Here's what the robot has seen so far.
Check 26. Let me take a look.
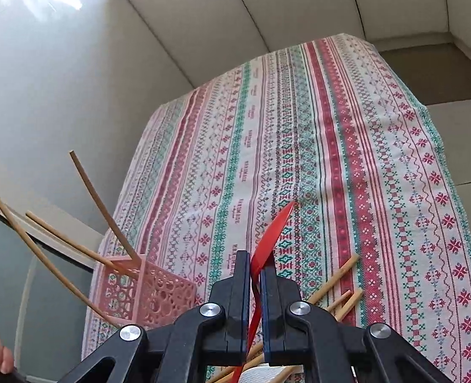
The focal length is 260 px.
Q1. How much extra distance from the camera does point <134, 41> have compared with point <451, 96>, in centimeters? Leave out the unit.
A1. 22.7

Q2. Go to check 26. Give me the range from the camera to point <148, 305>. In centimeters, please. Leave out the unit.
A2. 23.7

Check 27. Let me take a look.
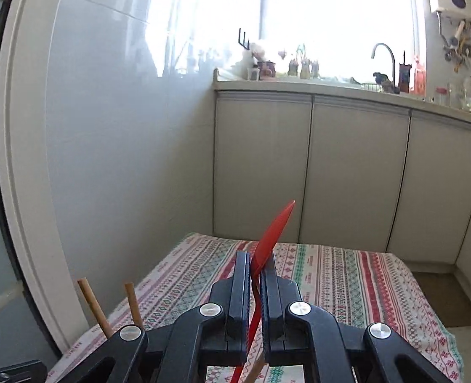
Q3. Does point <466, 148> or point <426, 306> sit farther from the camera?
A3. point <466, 148>

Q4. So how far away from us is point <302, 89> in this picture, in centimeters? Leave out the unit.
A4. 91.5

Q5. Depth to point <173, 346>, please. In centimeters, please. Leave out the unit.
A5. 6.2

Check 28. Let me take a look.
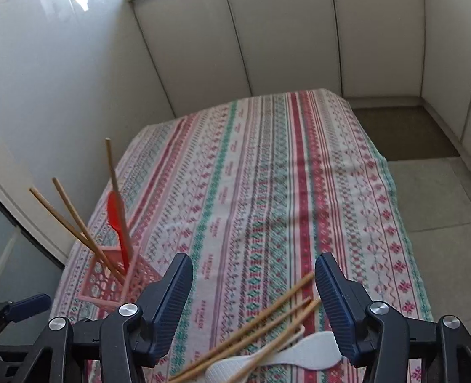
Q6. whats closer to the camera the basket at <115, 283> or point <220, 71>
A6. basket at <115, 283>

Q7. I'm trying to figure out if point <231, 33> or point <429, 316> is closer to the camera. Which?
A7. point <429, 316>

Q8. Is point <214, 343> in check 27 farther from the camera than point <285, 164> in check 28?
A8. No.

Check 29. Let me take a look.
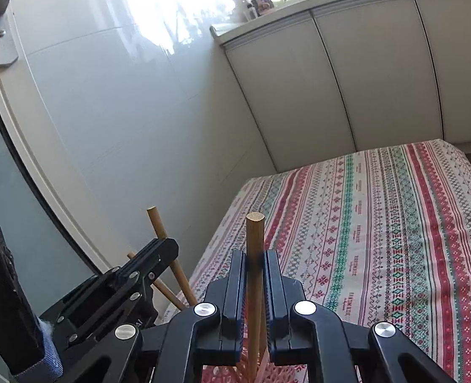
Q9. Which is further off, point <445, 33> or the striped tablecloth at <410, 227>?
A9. point <445, 33>

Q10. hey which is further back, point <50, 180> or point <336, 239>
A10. point <336, 239>

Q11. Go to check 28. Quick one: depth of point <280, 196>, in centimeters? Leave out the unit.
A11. 41.8

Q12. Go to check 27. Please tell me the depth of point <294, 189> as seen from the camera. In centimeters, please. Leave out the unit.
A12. 103.7

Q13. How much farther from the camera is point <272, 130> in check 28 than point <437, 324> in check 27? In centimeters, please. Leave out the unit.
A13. 23.2

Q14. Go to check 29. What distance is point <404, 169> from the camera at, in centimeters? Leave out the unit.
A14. 47.1

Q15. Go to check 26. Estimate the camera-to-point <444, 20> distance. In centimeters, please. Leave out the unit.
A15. 60.2

